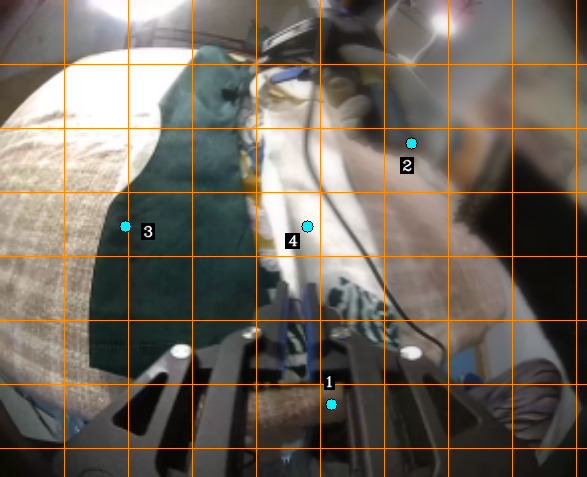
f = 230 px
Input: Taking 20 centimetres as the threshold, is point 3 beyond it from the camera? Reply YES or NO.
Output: NO
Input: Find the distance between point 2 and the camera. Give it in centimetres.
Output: 15.6 centimetres
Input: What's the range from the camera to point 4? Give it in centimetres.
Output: 19.2 centimetres
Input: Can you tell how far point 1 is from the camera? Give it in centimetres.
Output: 13.6 centimetres
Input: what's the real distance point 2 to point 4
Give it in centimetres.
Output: 11.5 centimetres
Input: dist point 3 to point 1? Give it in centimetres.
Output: 20.3 centimetres
